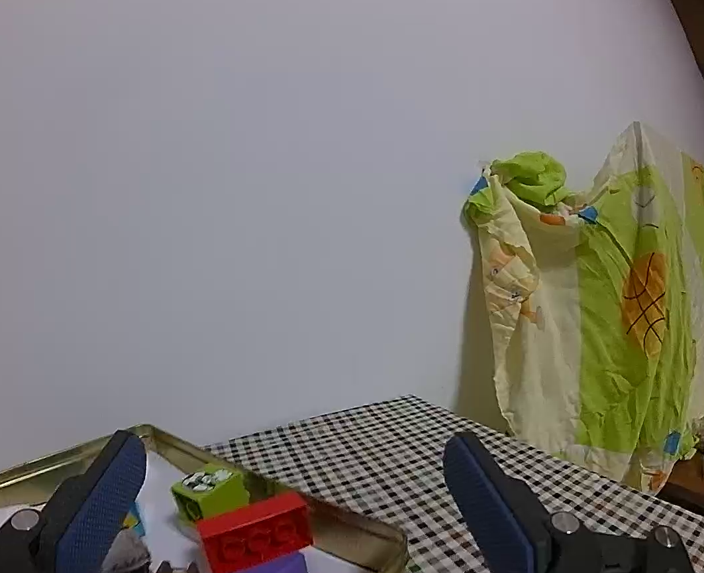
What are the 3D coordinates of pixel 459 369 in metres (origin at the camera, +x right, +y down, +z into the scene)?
(0.157, 0.117, 0.567)

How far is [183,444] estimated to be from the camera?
0.298 metres

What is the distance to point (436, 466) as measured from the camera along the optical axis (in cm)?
33.4

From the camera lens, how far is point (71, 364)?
0.333 meters

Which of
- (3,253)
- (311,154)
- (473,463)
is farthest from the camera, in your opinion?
(311,154)

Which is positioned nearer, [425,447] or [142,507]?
[142,507]

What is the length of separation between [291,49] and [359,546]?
49.3cm

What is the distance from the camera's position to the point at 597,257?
522 millimetres

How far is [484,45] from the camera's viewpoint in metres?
0.576

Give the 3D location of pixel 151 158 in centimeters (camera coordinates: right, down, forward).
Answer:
(-19.8, -13.4, 36.4)

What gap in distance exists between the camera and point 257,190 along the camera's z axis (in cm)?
42.0

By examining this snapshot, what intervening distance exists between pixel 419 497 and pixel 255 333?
0.241m

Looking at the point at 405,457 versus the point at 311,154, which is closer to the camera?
the point at 405,457

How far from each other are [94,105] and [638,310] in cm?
73.1

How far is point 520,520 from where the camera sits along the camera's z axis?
0.226ft

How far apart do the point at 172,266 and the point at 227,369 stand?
0.406 ft

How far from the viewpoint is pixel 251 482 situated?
24.7 centimetres
